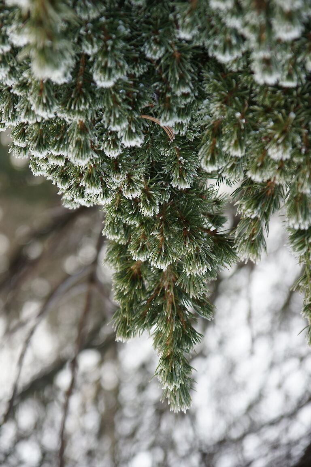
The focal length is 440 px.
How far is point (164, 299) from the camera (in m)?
0.528
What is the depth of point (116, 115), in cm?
42.1
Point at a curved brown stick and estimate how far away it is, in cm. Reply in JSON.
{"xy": [163, 126], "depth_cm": 46.3}
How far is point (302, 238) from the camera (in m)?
0.452
